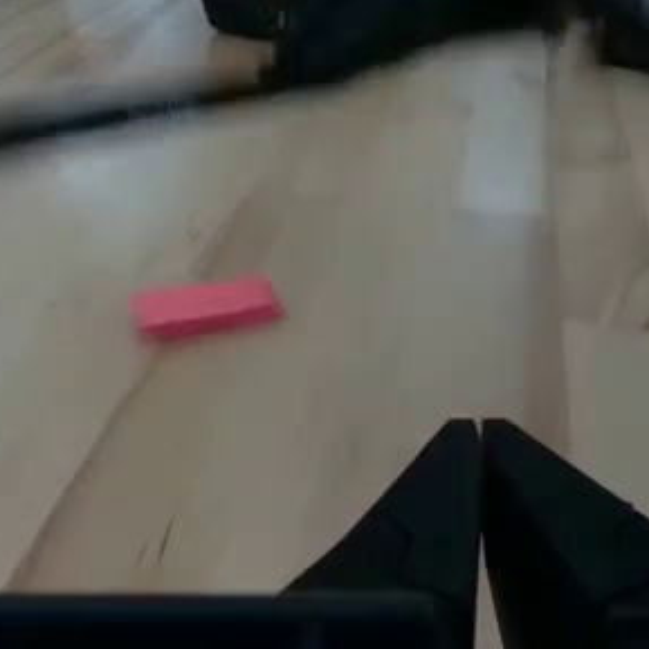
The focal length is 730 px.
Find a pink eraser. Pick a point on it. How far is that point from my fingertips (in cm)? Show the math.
Where the fingertips would meet: pixel (487, 460), depth ≈ 11.0 cm
Pink eraser: pixel (194, 311), depth ≈ 25.0 cm
Forward = object depth - fingertip depth = 25.0 - 11.0 = 14.0 cm
Right of the fingertips ≈ -8.8 cm
Down from the fingertips ≈ -2.7 cm
Distance = √(forward² + right² + down²) = √(14.0² + (-8.8)² + (-2.7)²) = 16.8 cm
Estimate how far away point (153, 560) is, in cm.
18.4
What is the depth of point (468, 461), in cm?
8.8
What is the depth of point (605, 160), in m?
0.403
